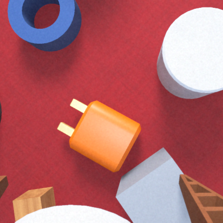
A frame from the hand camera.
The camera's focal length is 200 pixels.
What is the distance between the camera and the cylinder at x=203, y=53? It's roughly 12.2 centimeters from the lens.
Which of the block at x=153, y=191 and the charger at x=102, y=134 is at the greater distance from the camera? That's the charger.
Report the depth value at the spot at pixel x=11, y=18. I'd say 16.8 centimeters.
